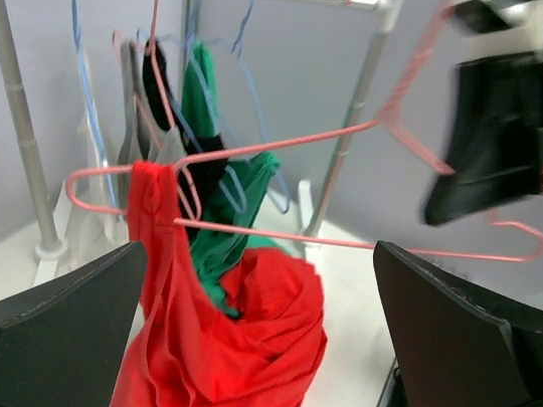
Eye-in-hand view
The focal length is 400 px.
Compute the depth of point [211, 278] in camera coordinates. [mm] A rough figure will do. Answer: 674 millimetres
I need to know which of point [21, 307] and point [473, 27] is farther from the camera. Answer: point [473, 27]
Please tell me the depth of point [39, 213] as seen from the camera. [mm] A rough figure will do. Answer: 626 millimetres
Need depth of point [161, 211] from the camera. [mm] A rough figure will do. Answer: 291 millimetres
